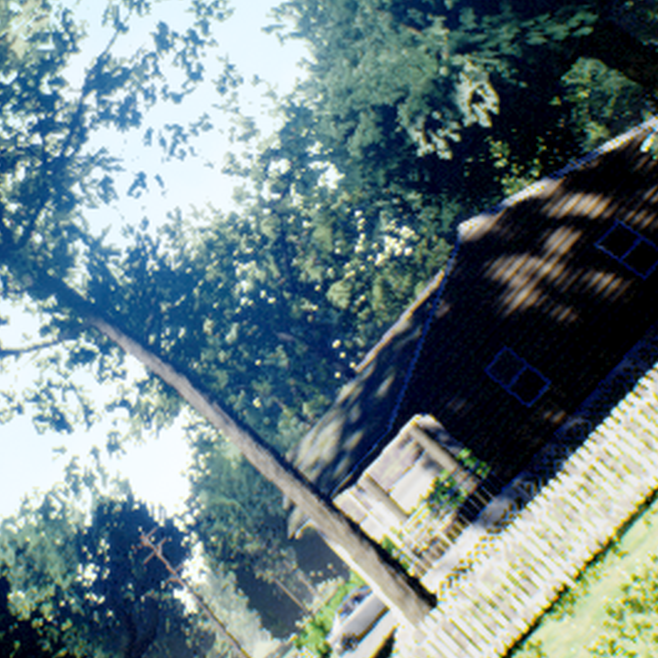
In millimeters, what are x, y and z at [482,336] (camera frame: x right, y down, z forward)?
(4473, -26, 26530)

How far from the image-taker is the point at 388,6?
32.9 meters

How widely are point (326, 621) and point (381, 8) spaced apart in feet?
116

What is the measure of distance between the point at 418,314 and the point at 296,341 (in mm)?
16123

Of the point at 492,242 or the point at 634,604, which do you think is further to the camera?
the point at 492,242

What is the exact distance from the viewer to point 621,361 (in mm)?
25812

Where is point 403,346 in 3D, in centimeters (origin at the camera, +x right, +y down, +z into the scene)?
(243, 38, 3006)

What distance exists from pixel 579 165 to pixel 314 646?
116 ft

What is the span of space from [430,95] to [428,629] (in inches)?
840

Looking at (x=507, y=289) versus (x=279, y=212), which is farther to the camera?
(x=279, y=212)

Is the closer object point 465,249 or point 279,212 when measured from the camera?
point 465,249

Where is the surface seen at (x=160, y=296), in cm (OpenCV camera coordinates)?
(-488, -94, 2300)

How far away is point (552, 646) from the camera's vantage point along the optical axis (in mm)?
15314

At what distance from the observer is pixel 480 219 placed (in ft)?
85.9

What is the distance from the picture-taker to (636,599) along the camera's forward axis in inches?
531

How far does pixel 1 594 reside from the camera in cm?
2581

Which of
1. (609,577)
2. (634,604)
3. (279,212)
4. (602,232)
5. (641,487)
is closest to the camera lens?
(634,604)

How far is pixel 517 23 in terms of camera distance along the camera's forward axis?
30608 millimetres

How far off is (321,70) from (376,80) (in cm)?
243

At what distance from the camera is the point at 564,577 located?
1682 cm

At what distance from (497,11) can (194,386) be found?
843 inches

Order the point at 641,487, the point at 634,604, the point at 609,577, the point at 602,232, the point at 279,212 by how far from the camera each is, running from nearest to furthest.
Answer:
1. the point at 634,604
2. the point at 609,577
3. the point at 641,487
4. the point at 602,232
5. the point at 279,212

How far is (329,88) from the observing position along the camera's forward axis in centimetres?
3494
